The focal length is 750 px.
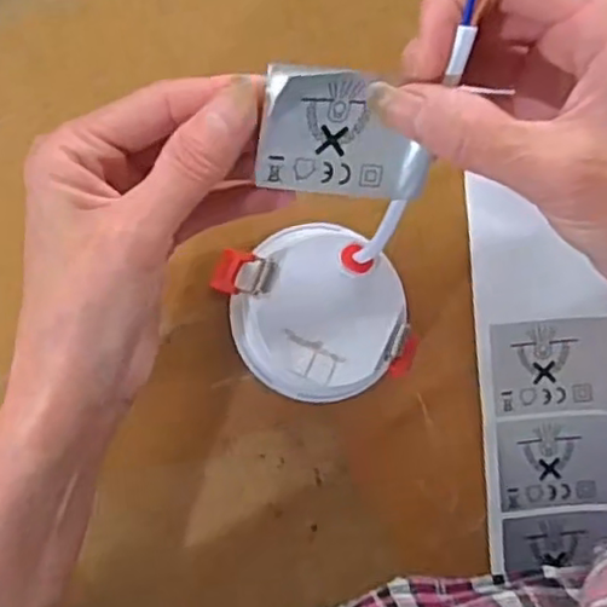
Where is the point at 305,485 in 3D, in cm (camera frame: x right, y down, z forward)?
(-0.1, 7.8, 32.9)

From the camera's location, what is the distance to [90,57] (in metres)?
0.30

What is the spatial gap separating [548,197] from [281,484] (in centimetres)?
16.8

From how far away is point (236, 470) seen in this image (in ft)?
1.07

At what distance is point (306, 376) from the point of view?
0.29m

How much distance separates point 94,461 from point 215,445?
7.7cm

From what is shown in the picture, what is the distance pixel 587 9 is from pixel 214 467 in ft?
0.71

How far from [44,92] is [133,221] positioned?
12.1 cm

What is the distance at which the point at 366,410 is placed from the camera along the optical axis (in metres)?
0.33

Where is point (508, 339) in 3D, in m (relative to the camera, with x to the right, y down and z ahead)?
(0.085, 0.015, 0.338)

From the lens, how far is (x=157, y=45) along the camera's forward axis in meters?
0.31

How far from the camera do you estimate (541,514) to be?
34.4 cm

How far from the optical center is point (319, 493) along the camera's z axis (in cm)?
32.9

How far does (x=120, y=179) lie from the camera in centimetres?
23.9

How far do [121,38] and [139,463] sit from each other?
18.0cm

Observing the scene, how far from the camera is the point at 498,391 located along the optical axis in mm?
338

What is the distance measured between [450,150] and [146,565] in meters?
0.22

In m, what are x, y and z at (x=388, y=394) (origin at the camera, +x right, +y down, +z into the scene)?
(0.035, 0.039, 0.329)
